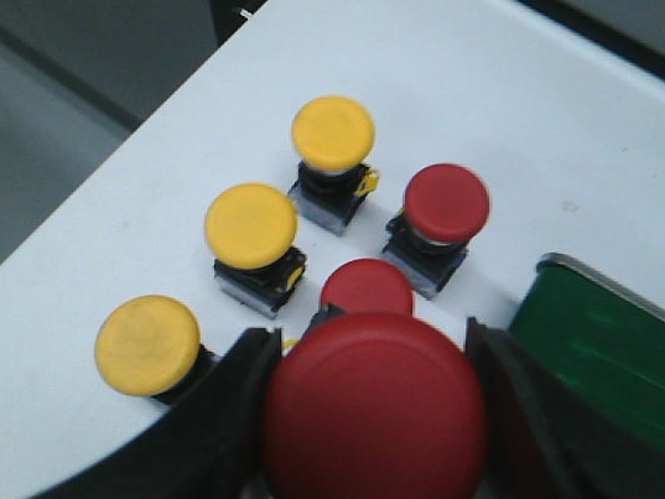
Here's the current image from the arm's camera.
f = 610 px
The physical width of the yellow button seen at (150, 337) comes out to 0.038 m.
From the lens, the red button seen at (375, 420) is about 0.098 m away.
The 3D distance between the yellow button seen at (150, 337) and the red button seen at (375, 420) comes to 0.157 m.
